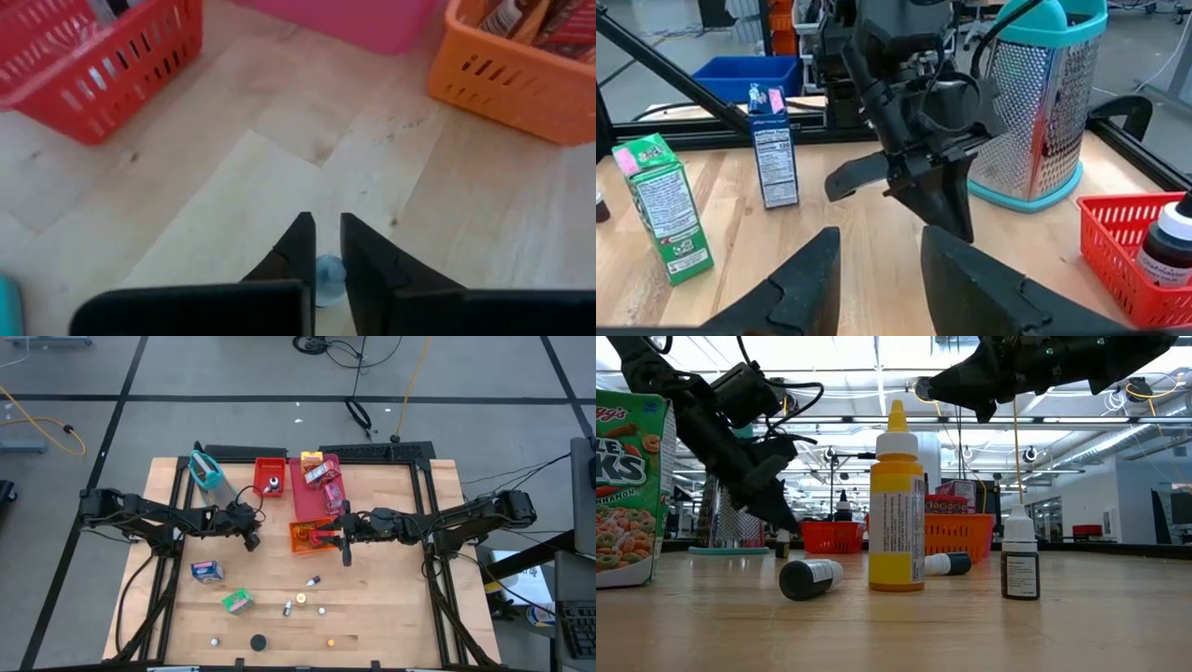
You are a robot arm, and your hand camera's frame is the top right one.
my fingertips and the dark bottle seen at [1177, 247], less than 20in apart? yes
